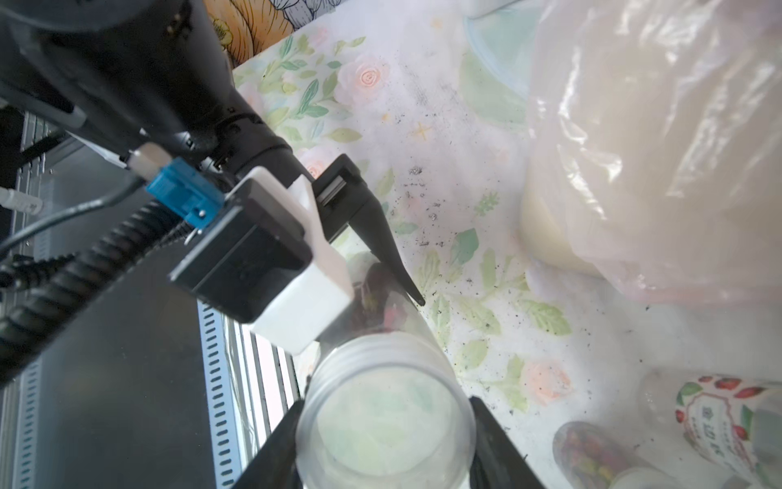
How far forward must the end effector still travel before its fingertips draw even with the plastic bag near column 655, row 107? 1.4 inches
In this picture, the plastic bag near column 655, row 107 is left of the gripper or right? Right
